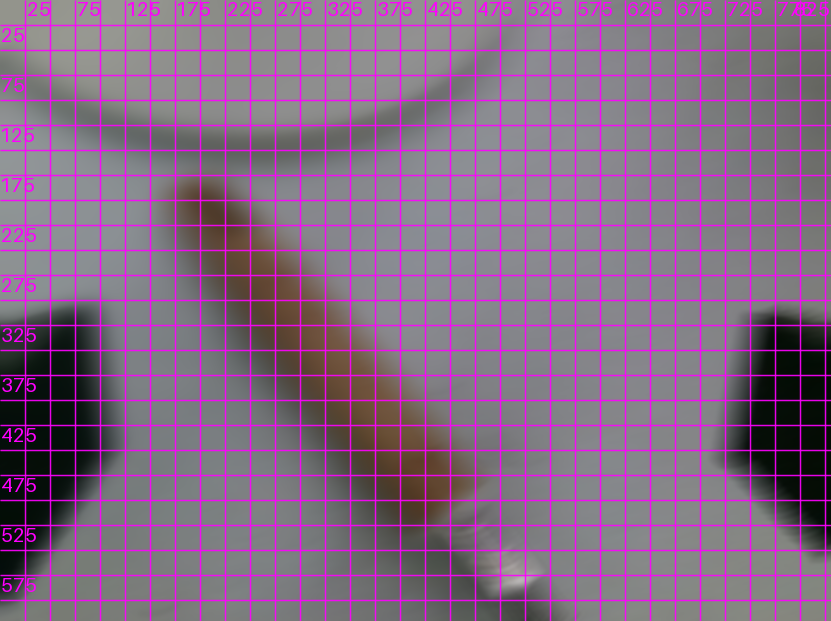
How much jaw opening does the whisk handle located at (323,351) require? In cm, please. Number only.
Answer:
2.0
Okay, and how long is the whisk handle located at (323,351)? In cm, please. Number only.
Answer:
11.9
